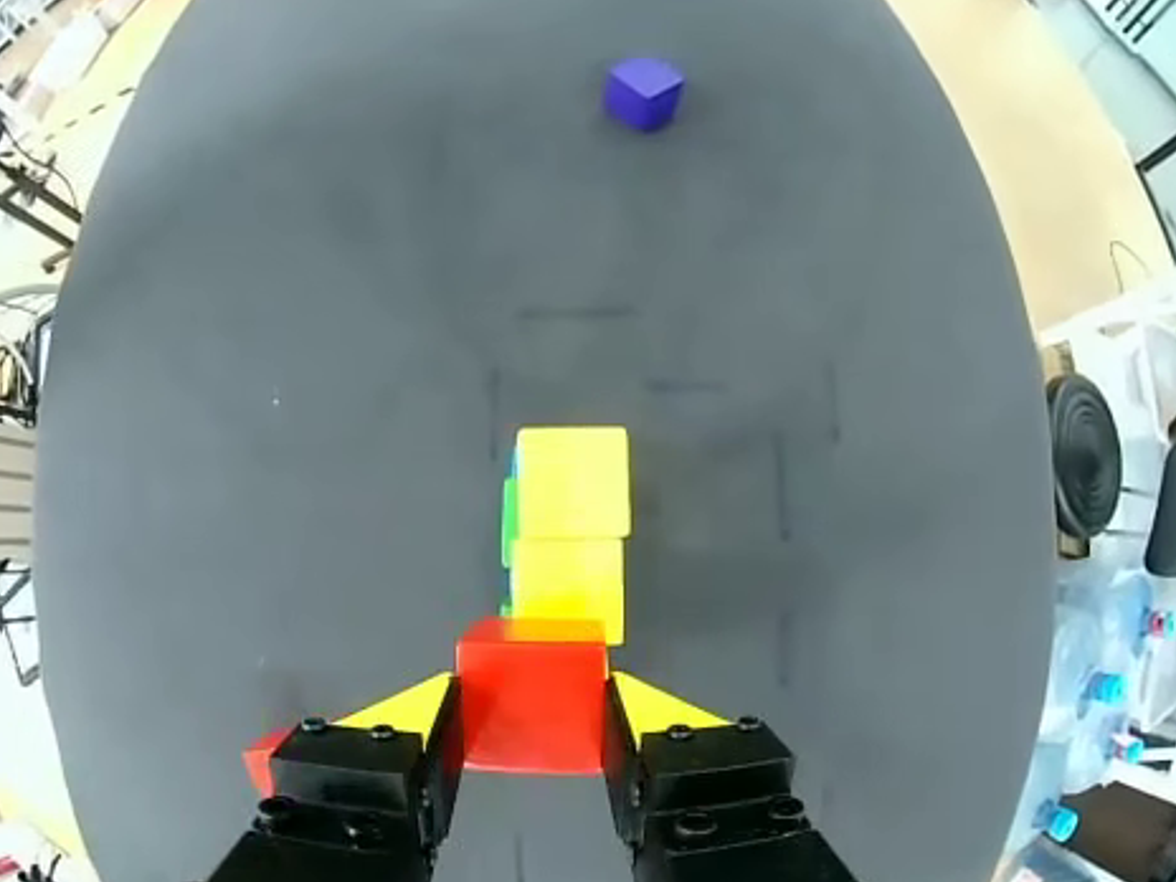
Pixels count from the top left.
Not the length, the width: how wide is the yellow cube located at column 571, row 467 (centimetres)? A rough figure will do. 3 cm
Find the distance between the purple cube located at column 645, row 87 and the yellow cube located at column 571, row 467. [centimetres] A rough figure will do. 22 cm
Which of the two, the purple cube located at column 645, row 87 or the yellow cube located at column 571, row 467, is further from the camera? the purple cube
